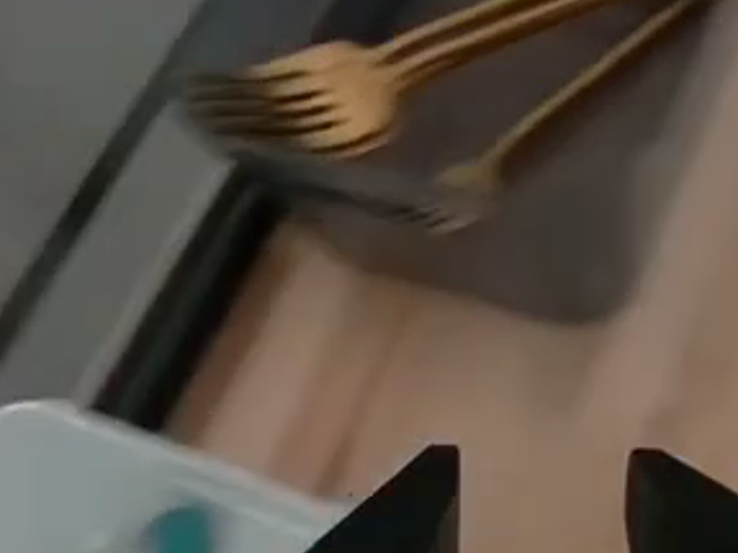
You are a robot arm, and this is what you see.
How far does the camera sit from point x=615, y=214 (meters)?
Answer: ~0.274 meters.
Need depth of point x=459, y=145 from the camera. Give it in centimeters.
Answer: ~30.8 centimeters.
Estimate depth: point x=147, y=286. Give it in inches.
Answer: ~11.9 inches.
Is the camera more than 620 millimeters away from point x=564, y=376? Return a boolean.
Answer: False
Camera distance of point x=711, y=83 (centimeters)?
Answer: ~28.9 centimeters.
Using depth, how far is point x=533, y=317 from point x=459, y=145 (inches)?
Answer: ~3.0 inches.
